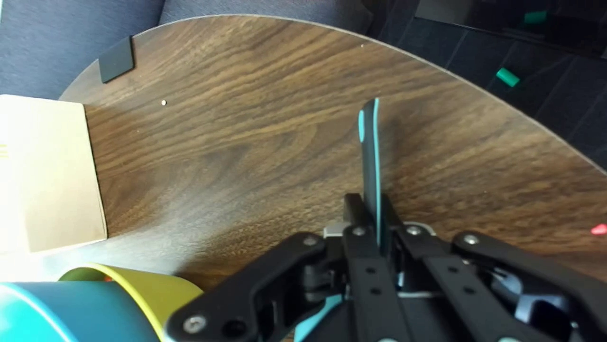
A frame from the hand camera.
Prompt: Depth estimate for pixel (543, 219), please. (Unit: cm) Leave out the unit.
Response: 14.8

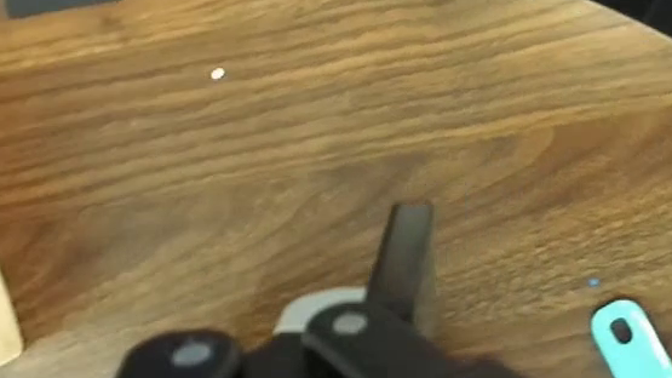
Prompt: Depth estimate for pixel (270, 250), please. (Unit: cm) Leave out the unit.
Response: 39.0

